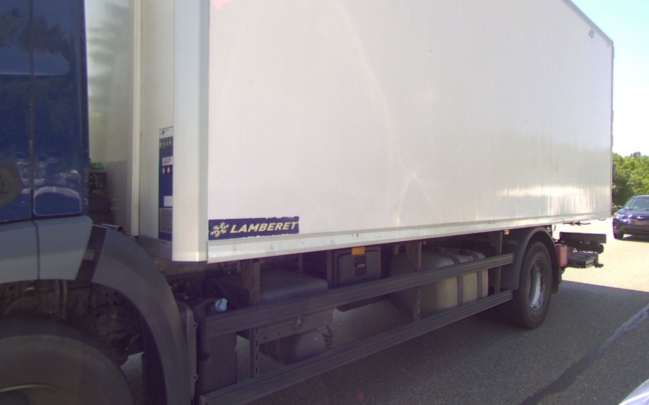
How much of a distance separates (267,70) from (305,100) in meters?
0.33

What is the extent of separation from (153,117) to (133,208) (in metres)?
0.57

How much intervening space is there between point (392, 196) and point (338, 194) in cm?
54

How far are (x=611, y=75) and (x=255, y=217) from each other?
698 cm

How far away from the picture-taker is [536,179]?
489 centimetres

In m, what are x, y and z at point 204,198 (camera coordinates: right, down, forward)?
(-0.58, -0.02, 2.01)

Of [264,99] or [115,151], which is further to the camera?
[264,99]

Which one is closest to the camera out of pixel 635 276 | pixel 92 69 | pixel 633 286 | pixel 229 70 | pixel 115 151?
pixel 92 69

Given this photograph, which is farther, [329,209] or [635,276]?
[635,276]

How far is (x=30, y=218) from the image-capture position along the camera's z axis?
5.12 ft

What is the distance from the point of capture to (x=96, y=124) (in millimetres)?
1726

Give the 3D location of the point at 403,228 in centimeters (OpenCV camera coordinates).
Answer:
(54, 17, 304)

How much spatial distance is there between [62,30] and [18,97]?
32 centimetres

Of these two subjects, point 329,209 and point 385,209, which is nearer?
point 329,209

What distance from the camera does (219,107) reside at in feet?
6.62

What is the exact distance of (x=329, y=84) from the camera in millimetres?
2588

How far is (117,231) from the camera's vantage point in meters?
2.45

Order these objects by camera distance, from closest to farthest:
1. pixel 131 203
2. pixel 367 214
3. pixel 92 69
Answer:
pixel 92 69
pixel 131 203
pixel 367 214

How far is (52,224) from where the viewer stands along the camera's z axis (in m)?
1.60

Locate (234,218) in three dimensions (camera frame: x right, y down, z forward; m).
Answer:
(-0.45, 0.08, 2.08)

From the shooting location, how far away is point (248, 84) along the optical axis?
217 centimetres

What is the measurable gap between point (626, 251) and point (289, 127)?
1348cm

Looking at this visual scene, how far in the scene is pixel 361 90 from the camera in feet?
9.15
